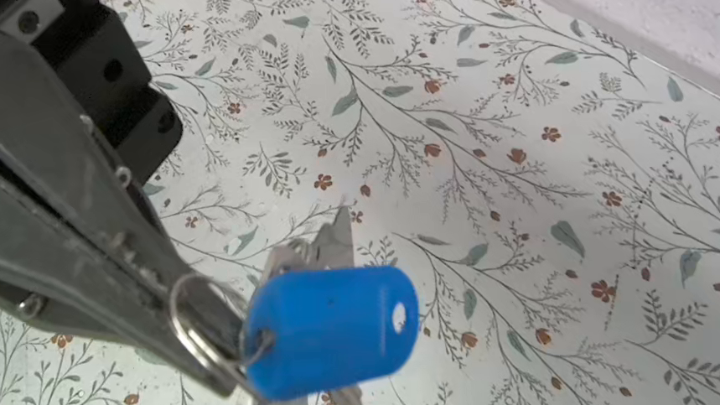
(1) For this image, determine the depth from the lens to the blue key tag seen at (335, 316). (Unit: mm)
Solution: I'd estimate 97 mm.
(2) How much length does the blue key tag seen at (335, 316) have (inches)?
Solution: I'd guess 1.2 in.
